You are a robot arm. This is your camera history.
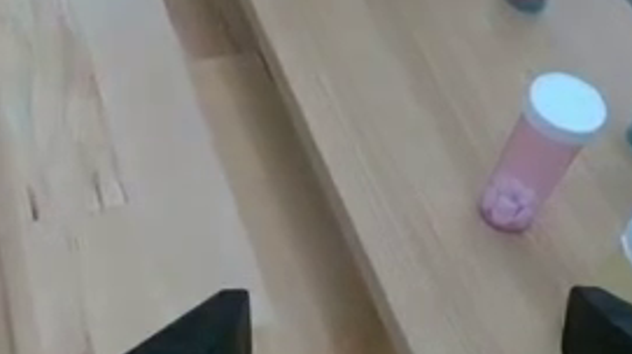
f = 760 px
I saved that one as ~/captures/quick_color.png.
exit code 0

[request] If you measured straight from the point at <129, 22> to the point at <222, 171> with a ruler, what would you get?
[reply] 10.7 cm
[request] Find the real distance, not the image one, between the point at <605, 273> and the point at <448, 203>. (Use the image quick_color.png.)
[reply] 6.9 cm
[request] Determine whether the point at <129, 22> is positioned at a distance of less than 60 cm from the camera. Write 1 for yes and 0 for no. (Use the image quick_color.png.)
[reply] 1
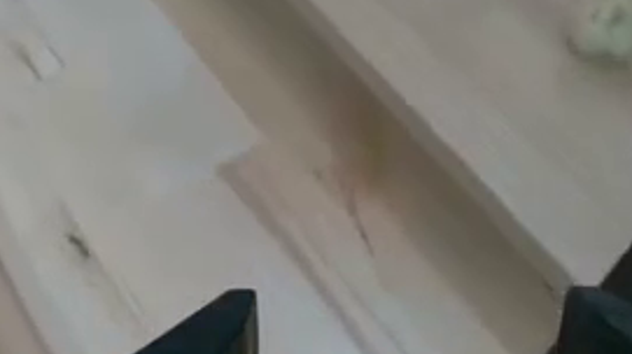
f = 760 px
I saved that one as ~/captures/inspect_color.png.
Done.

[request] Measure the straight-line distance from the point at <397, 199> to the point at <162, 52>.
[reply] 10.9 cm
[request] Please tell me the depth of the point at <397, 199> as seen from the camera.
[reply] 25.8 cm
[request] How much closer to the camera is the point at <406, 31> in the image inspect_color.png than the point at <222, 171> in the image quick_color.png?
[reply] 10.4 cm
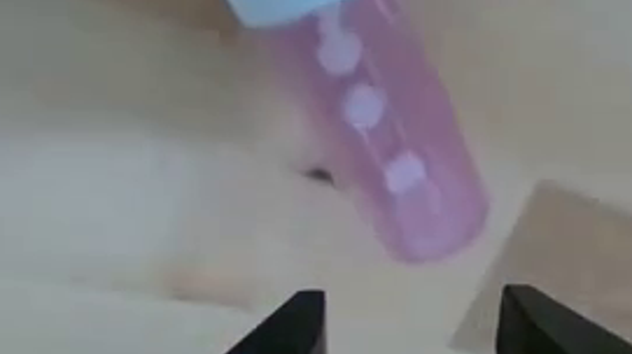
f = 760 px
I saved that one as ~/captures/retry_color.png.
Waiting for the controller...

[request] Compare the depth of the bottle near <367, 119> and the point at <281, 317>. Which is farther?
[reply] The bottle near <367, 119>
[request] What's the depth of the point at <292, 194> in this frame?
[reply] 14.8 cm
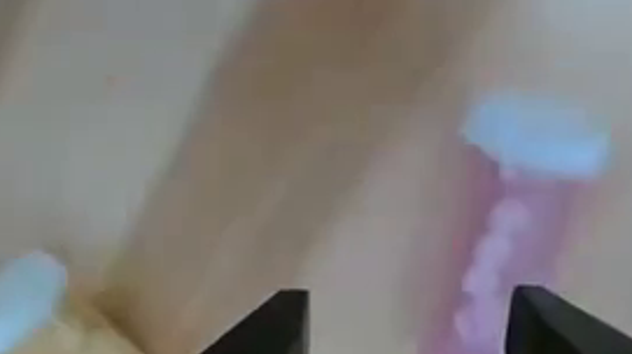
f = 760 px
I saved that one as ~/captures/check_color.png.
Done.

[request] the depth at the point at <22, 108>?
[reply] 15.2 cm
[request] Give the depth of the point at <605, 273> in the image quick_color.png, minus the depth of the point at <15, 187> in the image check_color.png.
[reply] 8.3 cm
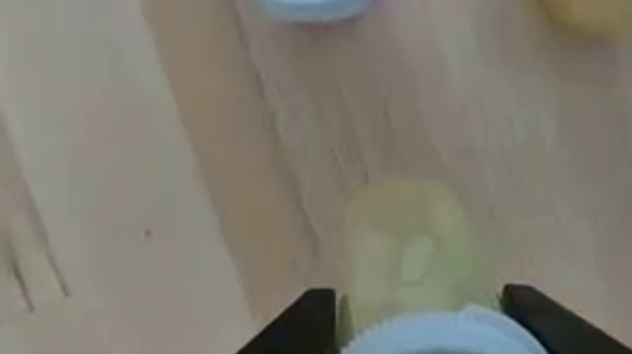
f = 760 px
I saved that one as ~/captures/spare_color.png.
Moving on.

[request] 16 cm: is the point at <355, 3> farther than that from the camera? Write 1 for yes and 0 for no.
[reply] 0
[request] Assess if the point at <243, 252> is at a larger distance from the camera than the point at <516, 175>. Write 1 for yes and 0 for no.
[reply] 1
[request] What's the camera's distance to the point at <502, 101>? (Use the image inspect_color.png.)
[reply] 22.3 cm
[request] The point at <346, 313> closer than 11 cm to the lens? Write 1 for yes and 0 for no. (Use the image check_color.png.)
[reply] 0
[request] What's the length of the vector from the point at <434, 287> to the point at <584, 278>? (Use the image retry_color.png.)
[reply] 4.1 cm
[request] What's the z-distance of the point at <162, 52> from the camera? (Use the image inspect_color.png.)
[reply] 29.4 cm
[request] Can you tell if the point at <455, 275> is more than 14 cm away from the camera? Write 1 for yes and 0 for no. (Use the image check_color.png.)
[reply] 1
